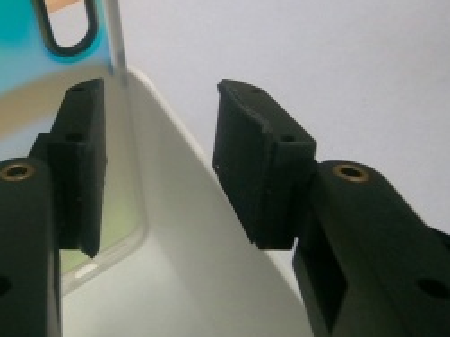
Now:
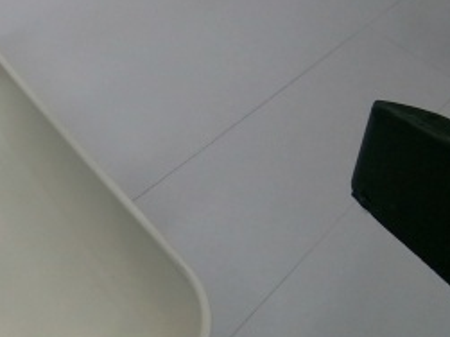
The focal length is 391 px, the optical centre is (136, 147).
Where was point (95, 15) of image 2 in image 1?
[288, 100]
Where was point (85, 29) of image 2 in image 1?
hidden
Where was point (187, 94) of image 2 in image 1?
hidden
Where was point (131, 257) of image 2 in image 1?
out of view
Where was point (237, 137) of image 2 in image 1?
out of view
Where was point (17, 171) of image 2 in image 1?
out of view
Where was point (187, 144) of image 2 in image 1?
out of view
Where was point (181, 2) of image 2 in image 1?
[393, 87]
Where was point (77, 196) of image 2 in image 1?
out of view
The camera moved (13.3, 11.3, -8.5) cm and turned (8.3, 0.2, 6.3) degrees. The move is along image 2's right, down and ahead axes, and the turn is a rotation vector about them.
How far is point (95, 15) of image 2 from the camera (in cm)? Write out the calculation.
Match in image 1: (288, 100)
Lens distortion: small
Without the rotation = (288, 100) rotated by (-8.3, -0.2, -6.3) degrees = (282, 141)
Shift in x = 282 - 95 = 187 px
Pixels from centre = 282 - 136 = 146 px
Depth = (focal length × move right - pixels from centre × move ahead) / shift = (391 × 13.3 - 146 × (-8.5)) / 187 = (5200.3 - (-1241)) / 187 = 6441.3 / 187 = 34.4 cm
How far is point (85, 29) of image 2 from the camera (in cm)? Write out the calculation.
Match in image 1: hidden, so can't triangulate
Depth by eye ≈ 33.2 cm
